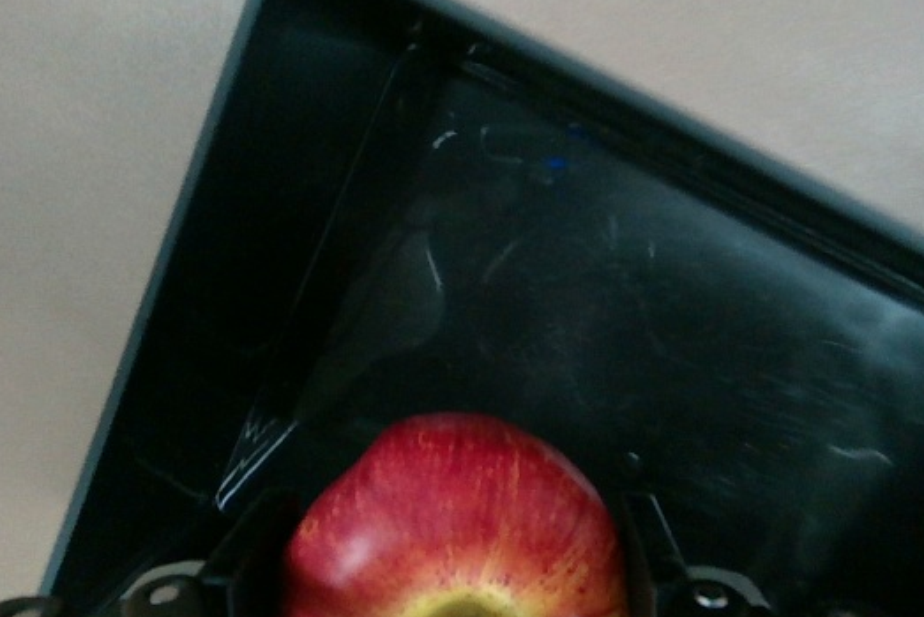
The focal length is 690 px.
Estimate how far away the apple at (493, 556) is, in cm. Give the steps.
Real size ≈ 6.5 cm
Edges: (285, 556), (622, 556)
Apparent size = 622 - 285 = 337 px
Depth = focal length · real size / apparent size = 690 · 6.5 / 337 = 13.3 cm
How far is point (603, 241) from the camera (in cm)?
25.8
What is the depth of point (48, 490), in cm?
31.6
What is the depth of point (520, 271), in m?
0.264
